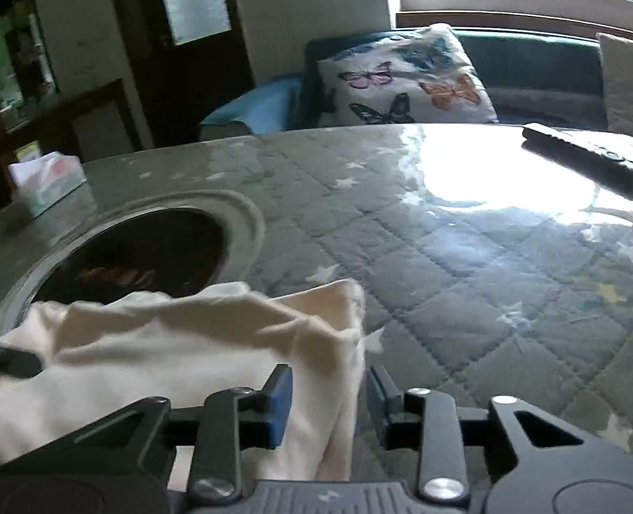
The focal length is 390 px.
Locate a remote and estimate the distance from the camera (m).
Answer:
(584, 157), 0.353 m

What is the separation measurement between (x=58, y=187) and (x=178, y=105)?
84.08 inches

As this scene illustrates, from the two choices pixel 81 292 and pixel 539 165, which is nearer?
pixel 81 292

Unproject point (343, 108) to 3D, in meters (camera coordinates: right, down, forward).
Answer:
(0.101, -0.569, 1.430)

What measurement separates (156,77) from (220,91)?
530 mm

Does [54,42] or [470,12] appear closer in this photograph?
[470,12]

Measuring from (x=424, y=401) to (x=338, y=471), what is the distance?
0.210 ft

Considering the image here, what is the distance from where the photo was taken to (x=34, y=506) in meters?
0.042

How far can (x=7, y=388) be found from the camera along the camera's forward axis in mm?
189

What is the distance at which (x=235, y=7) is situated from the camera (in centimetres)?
177.5

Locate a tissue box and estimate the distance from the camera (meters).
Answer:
[46, 182], 0.544 meters

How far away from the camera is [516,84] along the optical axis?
57.07 inches

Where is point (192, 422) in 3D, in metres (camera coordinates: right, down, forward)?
(-0.029, 0.037, 0.081)

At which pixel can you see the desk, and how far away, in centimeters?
(486, 282), 24.1 centimeters

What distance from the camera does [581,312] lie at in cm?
20.1

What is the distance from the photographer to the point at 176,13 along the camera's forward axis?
2.169 m

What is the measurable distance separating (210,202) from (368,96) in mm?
1148

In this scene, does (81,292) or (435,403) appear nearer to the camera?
(435,403)

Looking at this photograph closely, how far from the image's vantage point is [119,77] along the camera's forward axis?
2.189m

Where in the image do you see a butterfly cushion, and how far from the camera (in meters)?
[407,80], 1.370 meters

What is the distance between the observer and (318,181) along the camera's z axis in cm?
40.9

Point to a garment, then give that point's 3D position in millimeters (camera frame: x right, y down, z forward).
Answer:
(180, 335), at (-74, 42, 201)
